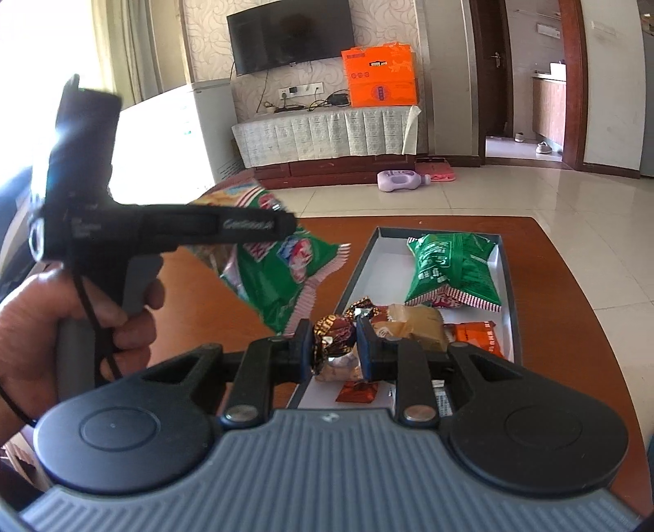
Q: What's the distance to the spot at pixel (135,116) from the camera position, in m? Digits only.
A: 1.676
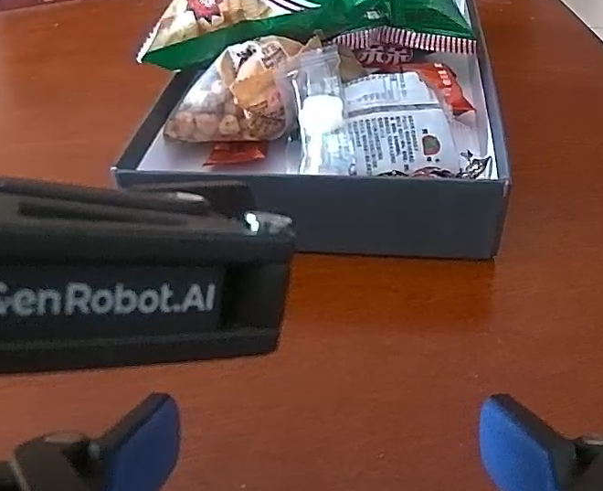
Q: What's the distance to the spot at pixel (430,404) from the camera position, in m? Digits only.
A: 0.230
